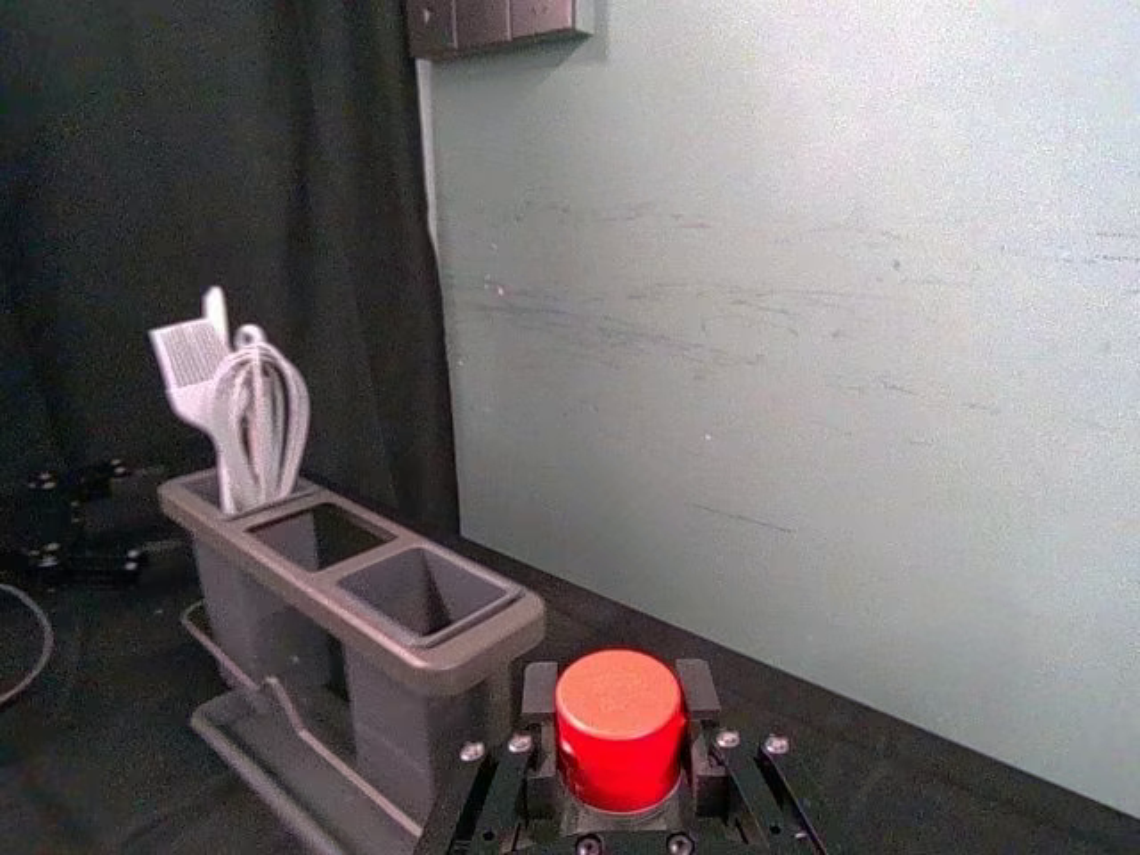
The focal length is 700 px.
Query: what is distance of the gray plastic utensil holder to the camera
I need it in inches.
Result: 11.4
